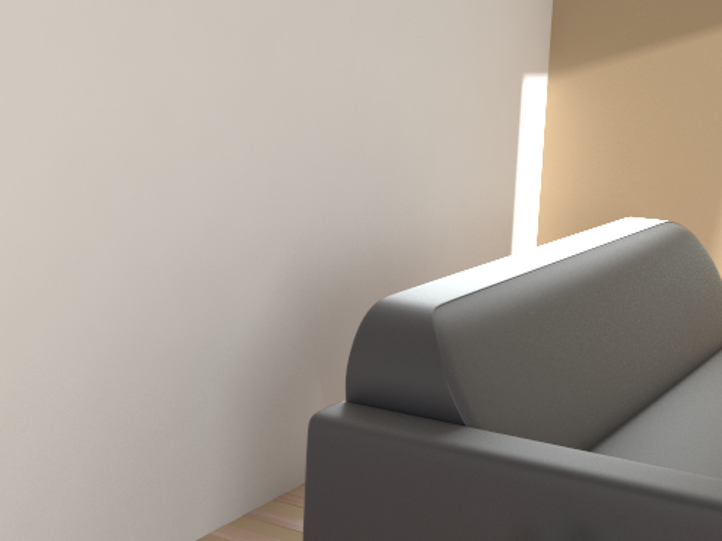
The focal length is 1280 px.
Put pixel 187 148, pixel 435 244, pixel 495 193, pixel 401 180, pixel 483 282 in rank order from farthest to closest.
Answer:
1. pixel 495 193
2. pixel 435 244
3. pixel 401 180
4. pixel 187 148
5. pixel 483 282

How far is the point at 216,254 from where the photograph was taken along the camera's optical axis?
11.5ft

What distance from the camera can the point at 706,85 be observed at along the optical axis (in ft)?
17.3

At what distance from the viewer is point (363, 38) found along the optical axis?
4.08m

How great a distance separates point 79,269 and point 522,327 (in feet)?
3.40

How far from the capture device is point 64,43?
9.31ft

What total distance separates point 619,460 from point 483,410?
32cm

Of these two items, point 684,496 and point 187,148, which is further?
point 187,148

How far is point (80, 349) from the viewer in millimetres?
3030

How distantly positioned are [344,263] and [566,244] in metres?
0.78

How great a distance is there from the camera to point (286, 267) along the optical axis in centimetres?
383

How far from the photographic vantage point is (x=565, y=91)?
18.2 ft

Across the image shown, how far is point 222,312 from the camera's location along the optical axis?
11.7ft

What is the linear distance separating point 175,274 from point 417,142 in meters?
1.45

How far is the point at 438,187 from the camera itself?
15.5 ft

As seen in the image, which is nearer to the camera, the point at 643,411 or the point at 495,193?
the point at 643,411

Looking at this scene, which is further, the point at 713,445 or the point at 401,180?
the point at 401,180

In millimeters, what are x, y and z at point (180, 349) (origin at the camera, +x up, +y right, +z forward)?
(-209, -482, 3398)

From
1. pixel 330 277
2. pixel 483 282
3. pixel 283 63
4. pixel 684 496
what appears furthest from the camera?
pixel 330 277

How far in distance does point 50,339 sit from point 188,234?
0.57 metres

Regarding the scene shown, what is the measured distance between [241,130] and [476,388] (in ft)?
3.98

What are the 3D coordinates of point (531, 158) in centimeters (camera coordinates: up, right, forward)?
(48, 72, 552)

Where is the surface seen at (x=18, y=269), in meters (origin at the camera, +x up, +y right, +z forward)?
(0.00, -0.76, 2.80)
